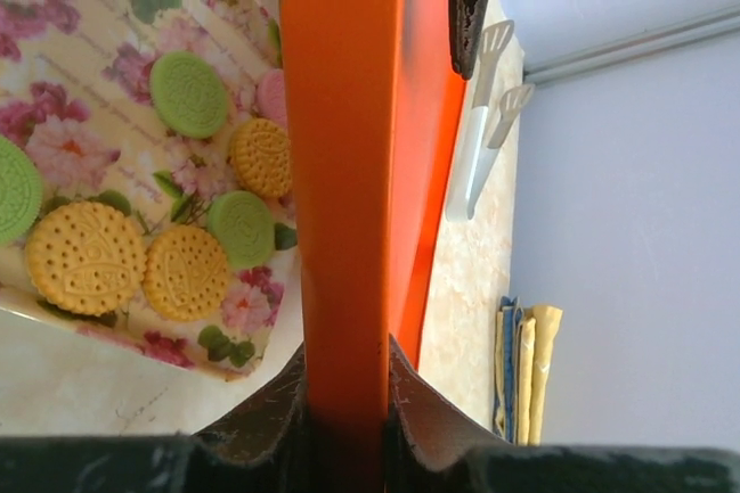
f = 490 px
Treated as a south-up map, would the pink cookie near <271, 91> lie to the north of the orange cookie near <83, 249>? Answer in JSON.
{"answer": "no"}

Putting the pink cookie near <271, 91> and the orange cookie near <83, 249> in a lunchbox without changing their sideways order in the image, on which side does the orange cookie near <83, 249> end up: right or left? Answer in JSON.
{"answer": "left"}

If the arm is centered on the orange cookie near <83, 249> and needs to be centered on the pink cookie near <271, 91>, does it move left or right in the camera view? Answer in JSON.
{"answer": "right"}

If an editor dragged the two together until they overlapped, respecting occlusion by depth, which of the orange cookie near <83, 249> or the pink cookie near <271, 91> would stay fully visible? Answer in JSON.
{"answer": "the orange cookie"}

